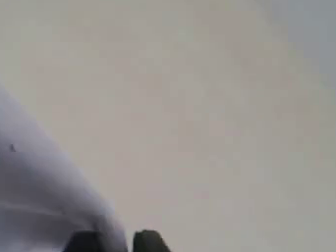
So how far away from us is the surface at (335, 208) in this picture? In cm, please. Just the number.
33.4
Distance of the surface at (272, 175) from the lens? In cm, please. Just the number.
31.1
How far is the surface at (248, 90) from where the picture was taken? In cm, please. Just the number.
31.4
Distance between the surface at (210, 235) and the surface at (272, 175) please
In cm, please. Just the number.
6.1
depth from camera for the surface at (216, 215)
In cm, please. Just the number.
28.2
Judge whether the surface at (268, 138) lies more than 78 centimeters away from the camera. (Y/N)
N
